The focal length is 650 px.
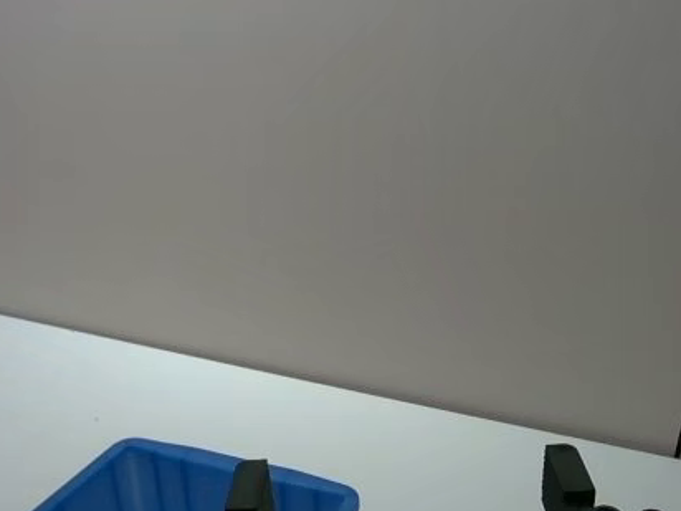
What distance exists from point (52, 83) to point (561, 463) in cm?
69.7

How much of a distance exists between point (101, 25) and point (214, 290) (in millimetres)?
280

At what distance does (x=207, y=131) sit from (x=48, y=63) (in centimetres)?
19.2

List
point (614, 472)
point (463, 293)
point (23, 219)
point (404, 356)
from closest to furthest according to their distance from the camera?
point (614, 472)
point (463, 293)
point (404, 356)
point (23, 219)

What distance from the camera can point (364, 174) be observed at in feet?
1.956

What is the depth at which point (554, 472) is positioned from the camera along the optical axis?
152 mm

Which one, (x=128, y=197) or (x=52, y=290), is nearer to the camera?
(x=128, y=197)

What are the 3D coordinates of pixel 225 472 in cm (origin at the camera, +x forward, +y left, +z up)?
(42.6, 7.6, -14.3)

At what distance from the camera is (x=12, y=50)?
2.349 feet

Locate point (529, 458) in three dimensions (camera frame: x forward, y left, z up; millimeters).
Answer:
(541, -164, -176)

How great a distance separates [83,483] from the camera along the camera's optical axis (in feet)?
1.358

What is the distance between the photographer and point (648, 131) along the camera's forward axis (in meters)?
0.486

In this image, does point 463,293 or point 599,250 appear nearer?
point 599,250

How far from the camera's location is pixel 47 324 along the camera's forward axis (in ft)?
2.643

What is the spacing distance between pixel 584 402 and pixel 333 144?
1.073 ft

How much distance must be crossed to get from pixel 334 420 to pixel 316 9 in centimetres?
36.6

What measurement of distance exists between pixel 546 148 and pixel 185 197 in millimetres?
363

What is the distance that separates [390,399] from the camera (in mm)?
650

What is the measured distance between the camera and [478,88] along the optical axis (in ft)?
1.747

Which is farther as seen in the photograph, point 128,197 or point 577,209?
point 128,197

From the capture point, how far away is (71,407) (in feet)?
2.075

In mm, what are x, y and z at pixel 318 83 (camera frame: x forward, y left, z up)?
(590, 19, 151)

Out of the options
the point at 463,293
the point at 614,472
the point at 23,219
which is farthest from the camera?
the point at 23,219
